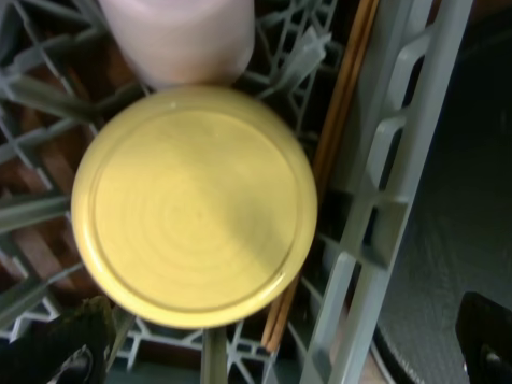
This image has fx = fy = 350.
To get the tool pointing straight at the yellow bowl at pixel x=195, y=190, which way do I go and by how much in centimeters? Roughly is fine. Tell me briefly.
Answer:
Correction is 4cm to the left and 1cm up.
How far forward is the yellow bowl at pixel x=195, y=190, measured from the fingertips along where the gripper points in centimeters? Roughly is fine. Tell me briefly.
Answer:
5cm along the approach axis.
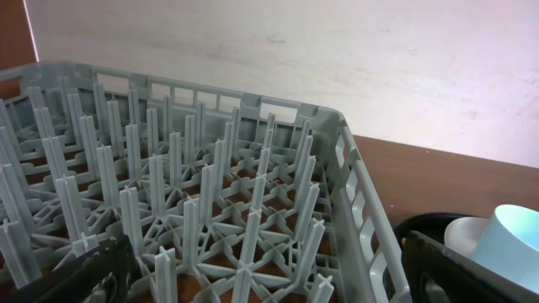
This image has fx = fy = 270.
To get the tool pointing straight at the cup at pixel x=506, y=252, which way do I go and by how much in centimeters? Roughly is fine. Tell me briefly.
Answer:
Correction is 23cm to the right and 13cm down.
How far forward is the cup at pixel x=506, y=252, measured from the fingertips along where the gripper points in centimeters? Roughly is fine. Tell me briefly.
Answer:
12cm along the approach axis.
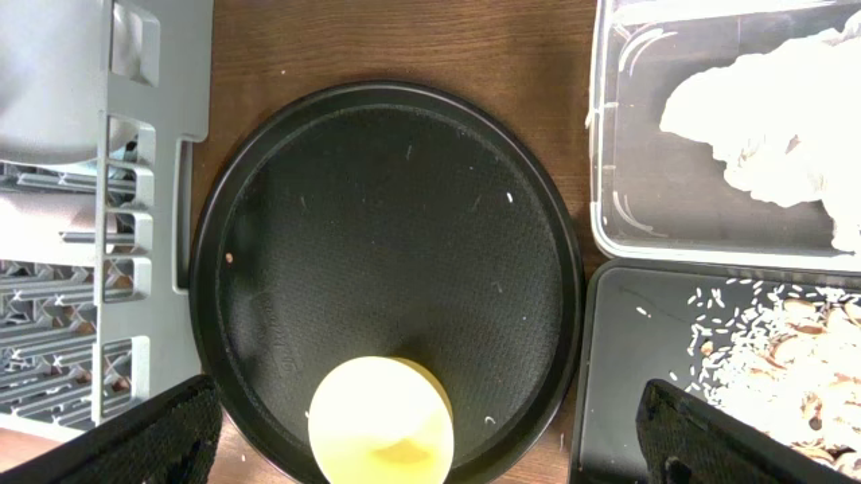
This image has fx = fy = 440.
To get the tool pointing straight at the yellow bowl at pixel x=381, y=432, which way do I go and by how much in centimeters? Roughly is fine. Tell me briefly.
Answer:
Correction is 4cm to the left and 24cm down.
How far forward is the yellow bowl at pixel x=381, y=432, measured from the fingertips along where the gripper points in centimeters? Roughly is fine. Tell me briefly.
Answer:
20cm along the approach axis.
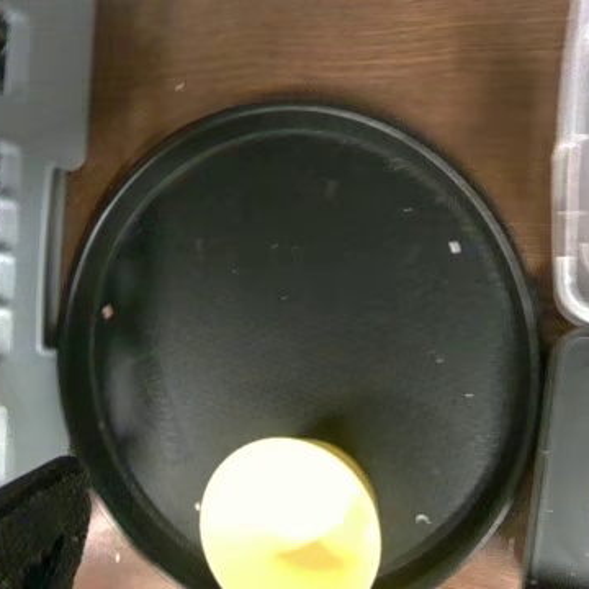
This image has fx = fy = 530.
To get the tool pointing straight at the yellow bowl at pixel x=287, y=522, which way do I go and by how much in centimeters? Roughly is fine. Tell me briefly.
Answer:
Correction is 4cm to the left and 23cm down.
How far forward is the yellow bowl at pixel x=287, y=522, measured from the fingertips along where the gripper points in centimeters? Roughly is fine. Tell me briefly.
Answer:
20cm along the approach axis.
